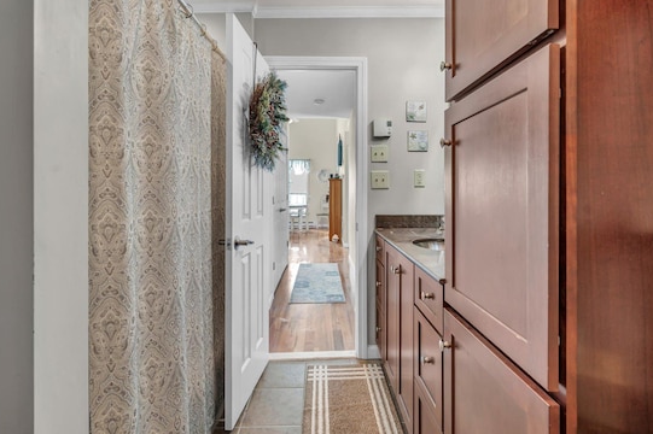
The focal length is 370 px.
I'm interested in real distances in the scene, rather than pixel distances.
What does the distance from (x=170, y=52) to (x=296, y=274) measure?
414cm

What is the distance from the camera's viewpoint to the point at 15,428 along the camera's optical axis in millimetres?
747

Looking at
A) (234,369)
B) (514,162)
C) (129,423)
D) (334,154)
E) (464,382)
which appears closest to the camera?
(514,162)

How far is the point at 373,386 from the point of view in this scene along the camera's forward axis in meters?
2.29

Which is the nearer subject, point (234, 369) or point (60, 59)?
point (60, 59)

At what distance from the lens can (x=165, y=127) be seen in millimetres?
1326

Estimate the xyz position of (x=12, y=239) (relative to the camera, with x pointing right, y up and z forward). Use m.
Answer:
(-0.62, -0.04, 0.74)

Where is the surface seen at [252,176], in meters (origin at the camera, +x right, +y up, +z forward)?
(-0.43, 0.24, 2.14)

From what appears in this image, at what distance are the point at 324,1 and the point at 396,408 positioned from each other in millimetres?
2609

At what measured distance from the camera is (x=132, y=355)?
115 centimetres

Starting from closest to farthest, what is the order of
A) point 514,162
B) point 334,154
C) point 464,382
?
point 514,162
point 464,382
point 334,154

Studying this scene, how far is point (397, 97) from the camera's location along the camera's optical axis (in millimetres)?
2640

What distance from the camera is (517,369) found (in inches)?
27.4

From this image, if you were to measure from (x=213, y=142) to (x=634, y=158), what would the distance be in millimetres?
1769

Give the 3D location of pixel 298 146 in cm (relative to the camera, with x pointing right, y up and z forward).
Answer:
(-80, 204, 1057)

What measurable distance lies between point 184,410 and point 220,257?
2.62 feet

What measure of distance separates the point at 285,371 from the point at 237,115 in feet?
5.55

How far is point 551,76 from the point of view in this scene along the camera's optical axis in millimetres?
556

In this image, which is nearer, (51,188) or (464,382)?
(51,188)

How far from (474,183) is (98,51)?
1.11 m

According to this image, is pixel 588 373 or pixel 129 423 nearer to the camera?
pixel 588 373

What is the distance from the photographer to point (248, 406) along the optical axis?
207cm

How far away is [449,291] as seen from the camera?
107 cm
